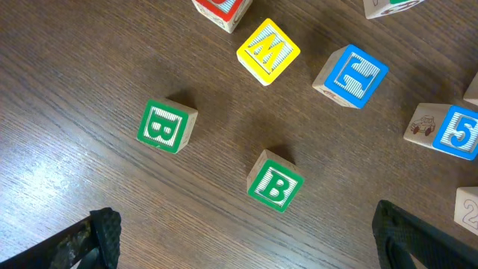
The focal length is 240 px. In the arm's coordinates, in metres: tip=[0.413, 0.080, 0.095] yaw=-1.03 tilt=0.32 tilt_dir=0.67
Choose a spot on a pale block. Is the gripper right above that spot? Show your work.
Pale block: at (467, 193)
Where the gripper would land: (243, 159)
Offset right in the image ≈ 0.172 m
Offset up in the image ≈ -0.022 m
Image right, in the arm's axes = (cos(yaw), sin(yaw)) = (cos(-1.03), sin(-1.03)) = (0.515, -0.857)
Image up, in the arm's axes = (-sin(yaw), cos(yaw)) = (0.857, 0.515)
Move = offset right * image right + offset up * image up = 0.172 * (0.515, -0.857) + (-0.022) * (0.857, 0.515) = (0.070, -0.159) m
New position = tip + move = (0.413, 0.080) + (0.070, -0.159) = (0.483, -0.079) m
Length of the move = sqrt(0.070^2 + (-0.159)^2) = 0.174 m
Lined up (within 0.02 m)? 0.174 >= 0.02, so no
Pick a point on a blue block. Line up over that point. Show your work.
Blue block: at (455, 141)
Where the gripper would land: (243, 159)
Offset right in the image ≈ 0.139 m
Offset up in the image ≈ 0.022 m
Image right, in the arm's axes = (cos(yaw), sin(yaw)) = (cos(-1.03), sin(-1.03)) = (0.515, -0.857)
Image up, in the arm's axes = (-sin(yaw), cos(yaw)) = (0.857, 0.515)
Move = offset right * image right + offset up * image up = 0.139 * (0.515, -0.857) + 0.022 * (0.857, 0.515) = (0.090, -0.108) m
New position = tip + move = (0.413, 0.080) + (0.090, -0.108) = (0.503, -0.028) m
Length of the move = sqrt(0.090^2 + (-0.108)^2) = 0.141 m
Lined up already (within 0.02 m)? 0.141 >= 0.02, so no
